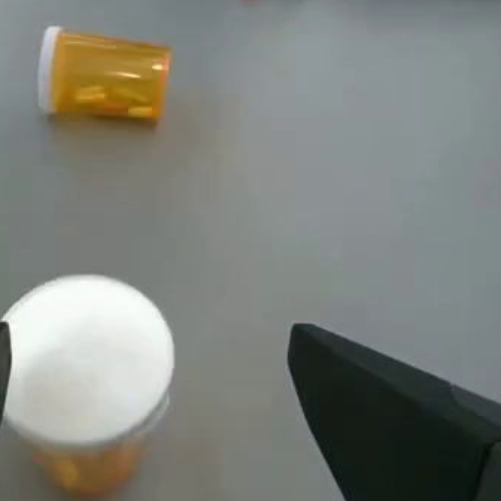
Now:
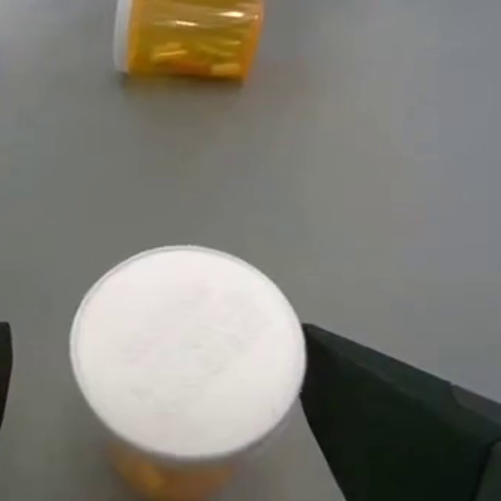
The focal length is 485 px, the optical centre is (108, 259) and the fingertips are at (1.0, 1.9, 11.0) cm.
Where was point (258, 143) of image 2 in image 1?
[168, 179]
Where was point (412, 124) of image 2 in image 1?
[301, 162]
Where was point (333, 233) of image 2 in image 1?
[231, 257]
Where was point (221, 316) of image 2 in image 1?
[105, 334]
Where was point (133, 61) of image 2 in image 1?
[59, 102]
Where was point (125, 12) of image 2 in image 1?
[49, 55]
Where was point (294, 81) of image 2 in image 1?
[201, 122]
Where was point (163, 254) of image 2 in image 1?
[72, 282]
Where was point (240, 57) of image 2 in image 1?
[153, 101]
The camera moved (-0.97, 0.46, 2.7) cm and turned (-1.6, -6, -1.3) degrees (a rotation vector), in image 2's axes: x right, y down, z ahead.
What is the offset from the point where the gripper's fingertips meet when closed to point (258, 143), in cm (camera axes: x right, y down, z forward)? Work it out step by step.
Match in image 1: (168, 179)
Lens distortion: small
Corrected for the turn = (168, 179) rotated by (1.6, 6, 1.3) degrees = (223, 165)
Disparity in x = 223 - 258 = -35 px
Pixels from centre = 223 - 108 = 115 px
Depth = (focal length * move right - pixels from centre * move ahead) / disparity = (485 * (-0.97) - 115 * 2.7) / (-35) = (-470.45 - 310.5) / (-35) = -780.95 / (-35) = 22.3 cm
Right of the camera = (x - centre x) * depth / focal length = (258 - 108) * 22.3 / 485 = 6.9 cm
Down from the camera = (y - centre y) * depth / focal length = (143 - 259) * 22.3 / 485 = -5.3 cm
Offset = (right, down, depth) - fingertips = (6.9, -5.3, 22.3) - (1.0, 1.9, 11.0) = (5.9, -7.2, 11.3) cm
Between the fingers? no
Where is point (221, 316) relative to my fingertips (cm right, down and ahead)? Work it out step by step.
Match in image 1: (105, 334)
Lens distortion: small
Corrected for the turn = (105, 334) rotated by (1.6, 6, 1.3) degrees = (154, 321)
Disparity in x = 154 - 221 = -67 px
Pixels from centre = 154 - 108 = 46 px
Depth = (focal length * move right - pixels from centre * move ahead) / disparity = (485 * (-0.97) - 46 * 2.7) / (-67) = (-470.45 - 124.2) / (-67) = -594.65 / (-67) = 8.9 cm
Right of the camera = (x - centre x) * depth / focal length = (221 - 108) * 8.9 / 485 = 2.1 cm
Down from the camera = (y - centre y) * depth / focal length = (316 - 259) * 8.9 / 485 = 1.0 cm
Offset = (right, down, depth) - fingertips = (2.1, 1.0, 8.9) - (1.0, 1.9, 11.0) = (1.1, -0.9, -2.1) cm
Between the fingers? maybe
